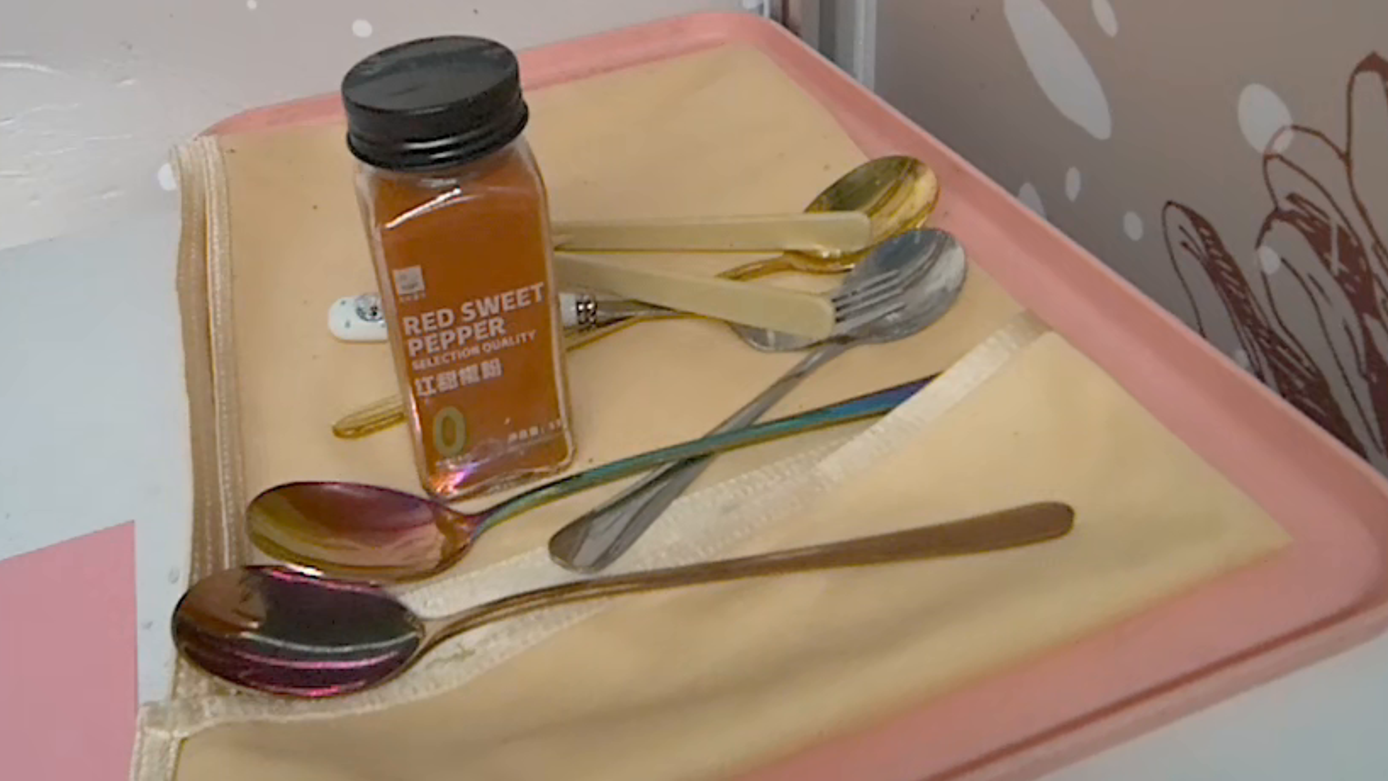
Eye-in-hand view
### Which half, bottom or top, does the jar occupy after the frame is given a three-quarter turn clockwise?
bottom

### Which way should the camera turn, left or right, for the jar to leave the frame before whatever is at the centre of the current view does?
right

